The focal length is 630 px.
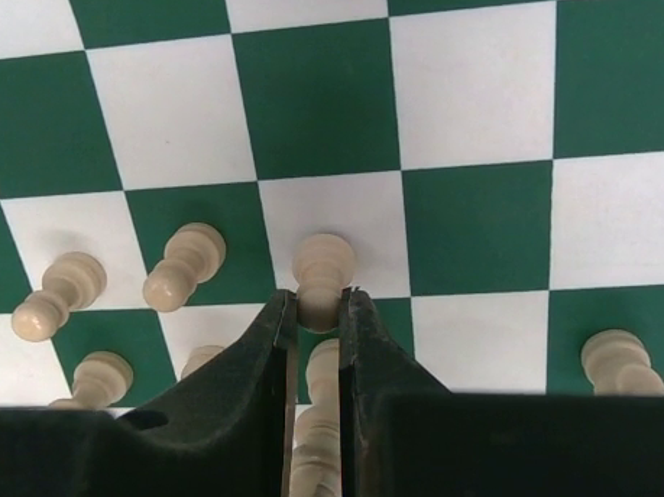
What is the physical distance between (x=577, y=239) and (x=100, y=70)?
0.127 meters

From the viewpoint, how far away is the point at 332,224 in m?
0.166

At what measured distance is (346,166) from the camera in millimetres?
158

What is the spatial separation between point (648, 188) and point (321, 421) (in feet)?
0.333

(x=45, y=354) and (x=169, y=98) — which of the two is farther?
(x=45, y=354)

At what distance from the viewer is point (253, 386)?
88mm

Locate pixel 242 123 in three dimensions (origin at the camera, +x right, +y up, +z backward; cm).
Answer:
(-2.2, 3.1, -15.6)

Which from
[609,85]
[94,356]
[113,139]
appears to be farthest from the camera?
[94,356]

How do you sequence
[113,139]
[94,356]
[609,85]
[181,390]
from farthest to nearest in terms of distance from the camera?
1. [94,356]
2. [113,139]
3. [609,85]
4. [181,390]

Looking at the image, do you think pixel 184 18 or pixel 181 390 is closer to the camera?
pixel 181 390

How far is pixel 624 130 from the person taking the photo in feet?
0.474

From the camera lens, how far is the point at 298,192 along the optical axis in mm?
163

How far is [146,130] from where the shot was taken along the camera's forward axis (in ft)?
0.524

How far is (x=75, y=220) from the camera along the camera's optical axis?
0.574 feet

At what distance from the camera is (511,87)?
5.64 inches

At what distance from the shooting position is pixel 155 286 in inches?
5.92

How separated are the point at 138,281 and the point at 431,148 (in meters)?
0.091

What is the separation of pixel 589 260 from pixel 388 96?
68 millimetres

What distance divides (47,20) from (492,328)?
139 millimetres

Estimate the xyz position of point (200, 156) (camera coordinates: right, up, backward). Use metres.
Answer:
(-0.034, 0.024, -0.161)

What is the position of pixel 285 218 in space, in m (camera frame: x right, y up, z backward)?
(-0.012, 0.008, -0.166)

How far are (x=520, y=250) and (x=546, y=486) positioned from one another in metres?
0.138

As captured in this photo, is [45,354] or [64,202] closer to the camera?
[64,202]
